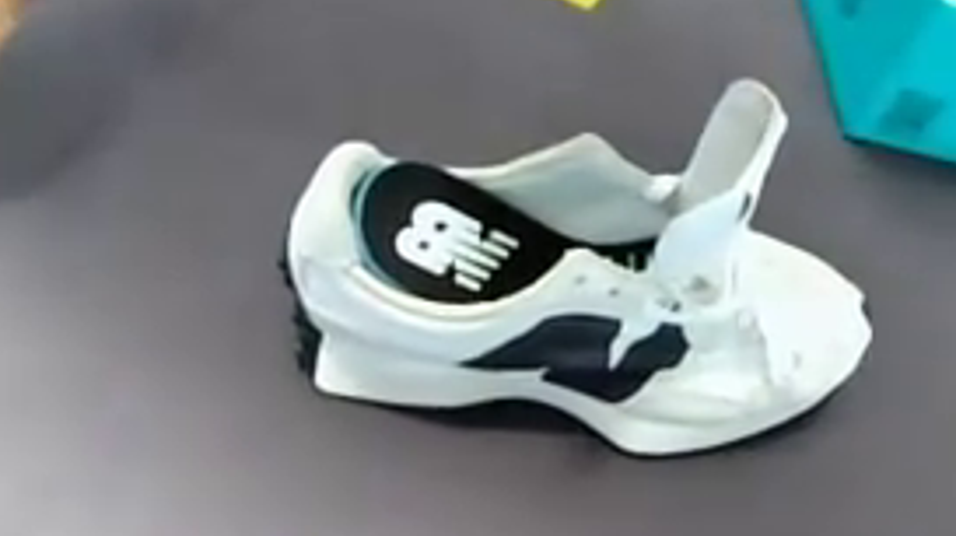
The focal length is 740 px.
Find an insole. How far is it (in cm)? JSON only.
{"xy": [439, 232], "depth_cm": 30.3}
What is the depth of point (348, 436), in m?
0.338
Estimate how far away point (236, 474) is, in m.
0.316
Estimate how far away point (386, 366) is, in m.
0.324
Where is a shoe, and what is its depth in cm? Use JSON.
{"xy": [572, 282], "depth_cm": 28.2}
